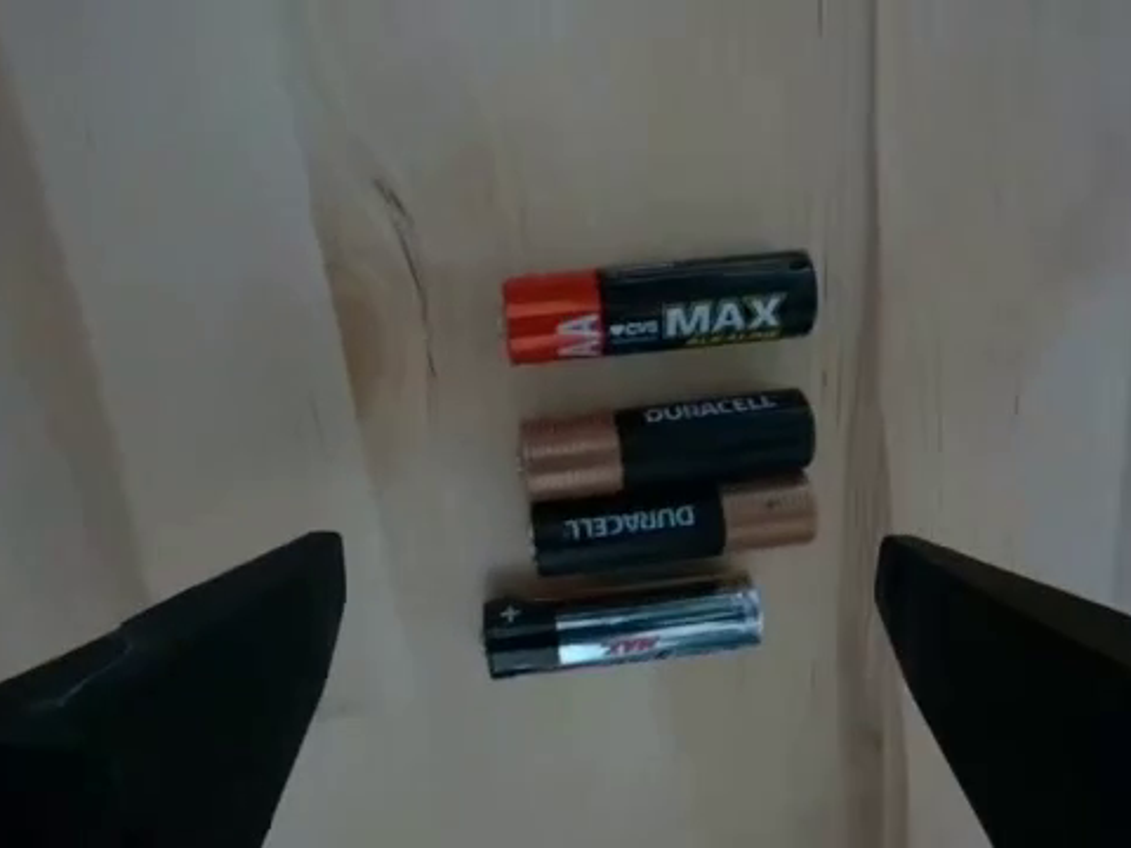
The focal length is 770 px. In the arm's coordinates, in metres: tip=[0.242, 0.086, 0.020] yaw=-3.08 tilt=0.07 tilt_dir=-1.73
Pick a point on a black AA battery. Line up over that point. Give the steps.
Black AA battery: pixel (693, 615)
Where the gripper would land: (602, 503)
Offset right in the image ≈ 0.017 m
Offset up in the image ≈ -0.022 m
Image right, in the arm's axes = (cos(yaw), sin(yaw)) = (cos(-3.08), sin(-3.08)) = (-0.998, -0.062)
Image up, in the arm's axes = (-sin(yaw), cos(yaw)) = (0.062, -0.998)
Move = offset right · image right + offset up · image up = 0.017 · (-0.998, -0.062) + (-0.022) · (0.062, -0.998) = (-0.018, 0.021) m
Goal = tip + move = (0.242, 0.086) + (-0.018, 0.021) = (0.224, 0.107) m
Length of the move = √((-0.018)² + 0.021²) = 0.028 m
Lined up already (within 0.02 m)? 0.028 ≥ 0.02, so no
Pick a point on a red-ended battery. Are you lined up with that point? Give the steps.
Red-ended battery: pixel (653, 307)
Where the gripper would land: (602, 503)
Offset right in the image ≈ 0.007 m
Offset up in the image ≈ 0.033 m
Image right, in the arm's axes = (cos(yaw), sin(yaw)) = (cos(-3.08), sin(-3.08)) = (-0.998, -0.062)
Image up, in the arm's axes = (-sin(yaw), cos(yaw)) = (0.062, -0.998)
Move = offset right · image right + offset up · image up = 0.007 · (-0.998, -0.062) + 0.033 · (0.062, -0.998) = (-0.005, -0.033) m
Goal = tip + move = (0.242, 0.086) + (-0.005, -0.033) = (0.237, 0.053) m
Length of the move = √((-0.005)² + (-0.033)²) = 0.033 m
Lined up (within 0.02 m)? 0.033 ≥ 0.02, so no
